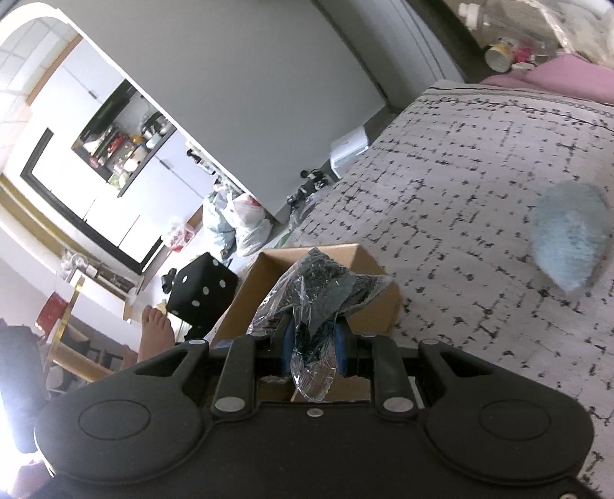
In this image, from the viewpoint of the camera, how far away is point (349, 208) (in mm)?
426

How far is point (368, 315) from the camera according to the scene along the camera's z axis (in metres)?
0.235

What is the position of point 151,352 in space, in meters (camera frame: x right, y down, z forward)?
(-0.342, 0.207, 0.503)

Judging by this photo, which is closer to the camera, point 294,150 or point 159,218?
point 294,150

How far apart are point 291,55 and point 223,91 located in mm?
366

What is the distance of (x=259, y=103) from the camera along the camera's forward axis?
1.154 metres

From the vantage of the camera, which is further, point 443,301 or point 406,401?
point 443,301

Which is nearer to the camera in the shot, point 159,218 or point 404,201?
point 404,201

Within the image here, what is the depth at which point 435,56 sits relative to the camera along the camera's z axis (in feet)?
2.880

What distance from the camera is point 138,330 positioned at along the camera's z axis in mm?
1460

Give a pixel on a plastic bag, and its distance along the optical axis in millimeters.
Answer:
(319,292), 131 millimeters

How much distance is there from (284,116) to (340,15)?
1.975 feet

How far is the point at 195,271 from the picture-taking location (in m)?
1.236

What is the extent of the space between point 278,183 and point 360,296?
130.1cm

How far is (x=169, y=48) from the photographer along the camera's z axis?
2.819ft

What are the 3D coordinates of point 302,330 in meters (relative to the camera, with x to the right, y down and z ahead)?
(-0.006, 0.034, 0.126)

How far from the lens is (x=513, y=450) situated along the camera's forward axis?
0.034m

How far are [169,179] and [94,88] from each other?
3.761ft
